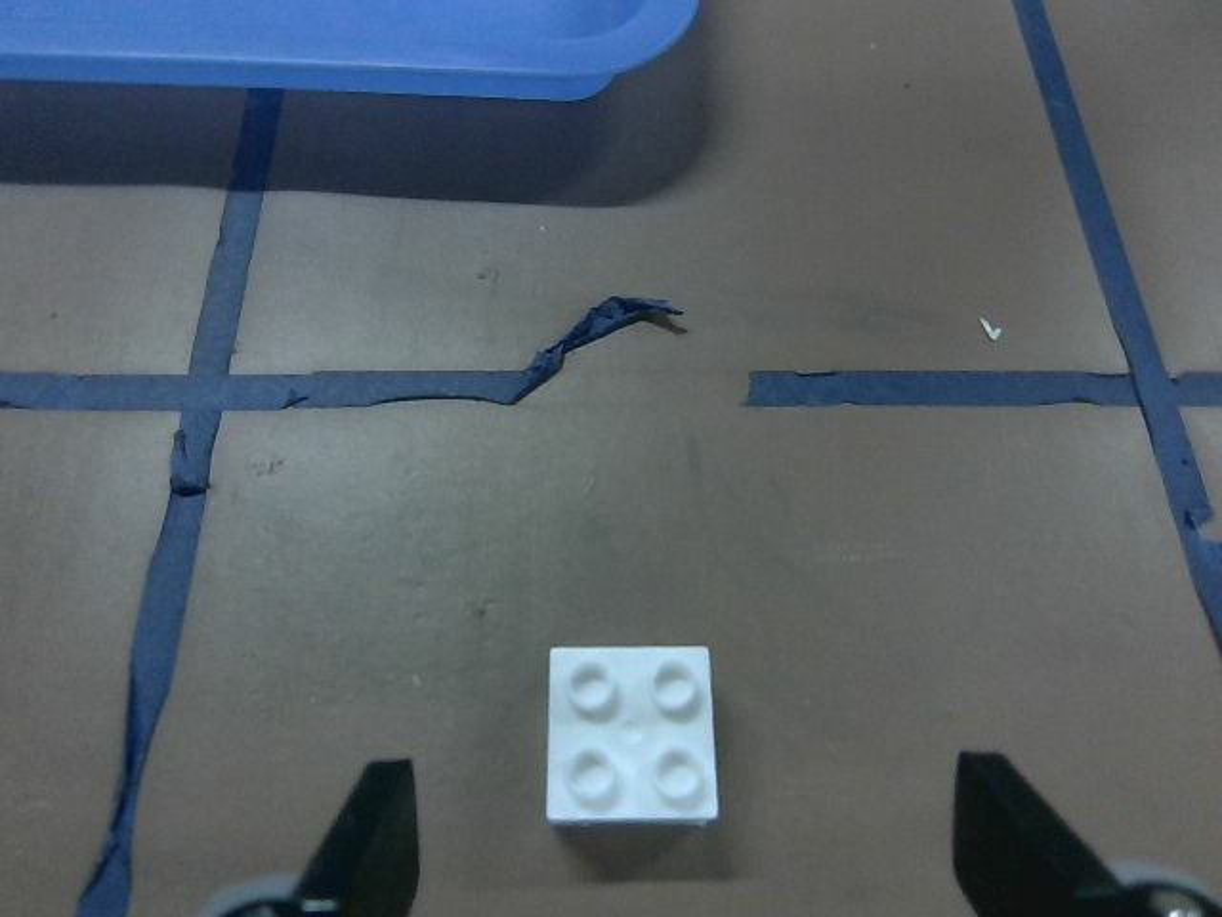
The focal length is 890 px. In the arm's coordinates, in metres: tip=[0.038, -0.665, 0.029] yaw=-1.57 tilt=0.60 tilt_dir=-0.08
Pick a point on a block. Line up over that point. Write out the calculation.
Block: at (631, 707)
Spot straight below the gripper: (676, 784)
Offset right in the picture ≈ -0.008 m
Offset up in the picture ≈ 0.014 m
Picture right, in the arm's axes = (cos(yaw), sin(yaw)) = (cos(-1.57), sin(-1.57)) = (0.001, -1.000)
Picture up, in the arm's axes = (-sin(yaw), cos(yaw)) = (1.000, 0.001)
Move = offset right × picture right + offset up × picture up = -0.008 × (0.001, -1.000) + 0.014 × (1.000, 0.001) = (0.014, 0.008) m
Target = tip + move = (0.038, -0.665) + (0.014, 0.008) = (0.052, -0.657) m
Distance to move = √(0.014² + 0.008²) = 0.016 m
Lined up before the move (within 0.02 m)? 0.016 < 0.02, so yes
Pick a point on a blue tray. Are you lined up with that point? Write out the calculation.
Blue tray: at (520, 48)
Spot straight below the gripper: (676, 784)
Offset right in the picture ≈ -0.034 m
Offset up in the picture ≈ 0.178 m
Picture right, in the arm's axes = (cos(yaw), sin(yaw)) = (cos(-1.57), sin(-1.57)) = (0.001, -1.000)
Picture up, in the arm's axes = (-sin(yaw), cos(yaw)) = (1.000, 0.001)
Move = offset right × picture right + offset up × picture up = -0.034 × (0.001, -1.000) + 0.178 × (1.000, 0.001) = (0.178, 0.034) m
Target = tip + move = (0.038, -0.665) + (0.178, 0.034) = (0.216, -0.631) m
Distance to move = √(0.178² + 0.034²) = 0.181 m
Lined up (within 0.02 m)? 0.181 ≥ 0.02, so no
